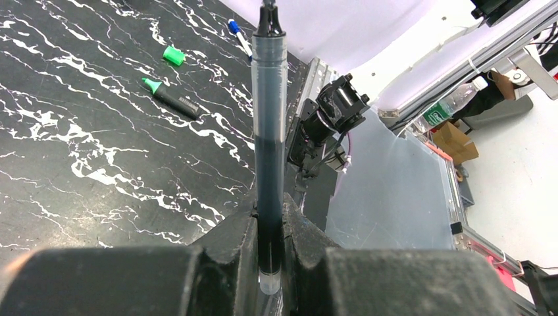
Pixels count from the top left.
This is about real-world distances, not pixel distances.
(1) The spot at (202, 145) from the spot at (303, 212), distance?
Solution: It comes to 0.203 m.
(2) Determine the additional camera distance of the spot at (61, 84) over the spot at (257, 123).
Solution: By about 0.285 m.
(3) Which of these is closer to the viewer: the spot at (243, 18) or the spot at (303, 212)?
Solution: The spot at (303, 212) is the nearer one.
(4) The spot at (474, 18) is it farther from camera than the spot at (464, 153)?
Solution: no
(5) If I'm looking through this camera, how far away is the spot at (202, 145)?
Solution: The camera is 0.446 m from the spot at (202, 145).
